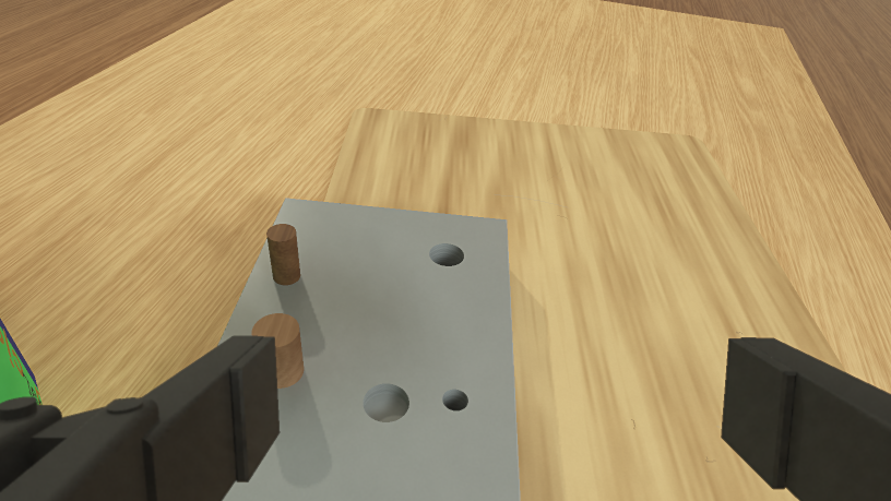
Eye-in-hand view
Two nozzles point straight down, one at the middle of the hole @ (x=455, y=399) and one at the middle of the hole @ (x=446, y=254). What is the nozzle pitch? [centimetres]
7.8

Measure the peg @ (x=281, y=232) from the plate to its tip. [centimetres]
2.3

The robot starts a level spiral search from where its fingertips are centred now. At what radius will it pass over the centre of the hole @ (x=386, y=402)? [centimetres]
5.0

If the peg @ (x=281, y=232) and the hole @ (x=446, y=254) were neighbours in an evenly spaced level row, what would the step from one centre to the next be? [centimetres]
7.0

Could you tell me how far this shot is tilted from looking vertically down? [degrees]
51

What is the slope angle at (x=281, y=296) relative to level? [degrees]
0

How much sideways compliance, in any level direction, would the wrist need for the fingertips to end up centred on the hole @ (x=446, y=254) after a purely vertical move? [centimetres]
12.4

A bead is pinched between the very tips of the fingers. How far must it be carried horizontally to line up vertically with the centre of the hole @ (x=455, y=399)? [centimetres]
4.6

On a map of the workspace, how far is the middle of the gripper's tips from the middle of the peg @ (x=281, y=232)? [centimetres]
12.6

